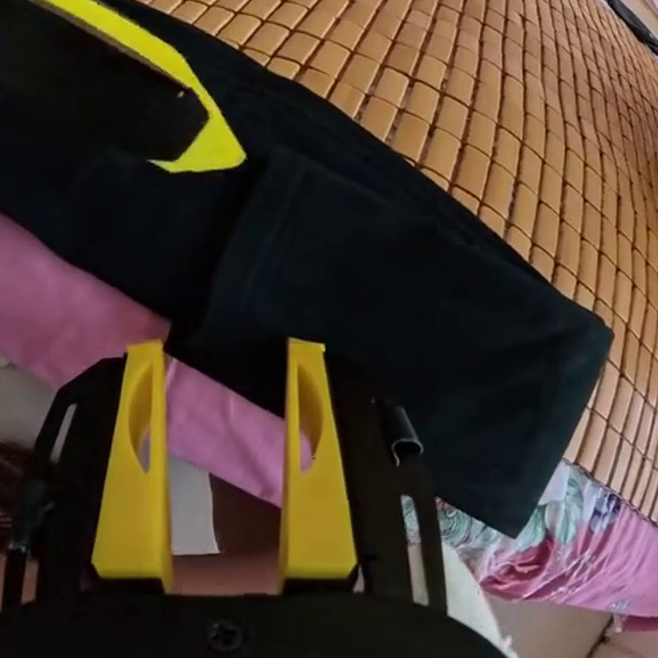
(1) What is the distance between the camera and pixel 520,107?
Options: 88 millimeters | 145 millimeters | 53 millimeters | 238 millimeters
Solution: 238 millimeters
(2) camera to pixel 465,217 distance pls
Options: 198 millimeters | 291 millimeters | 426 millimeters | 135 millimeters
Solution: 198 millimeters
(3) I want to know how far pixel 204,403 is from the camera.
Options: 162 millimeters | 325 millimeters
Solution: 162 millimeters
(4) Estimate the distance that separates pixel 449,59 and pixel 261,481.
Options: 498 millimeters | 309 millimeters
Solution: 309 millimeters
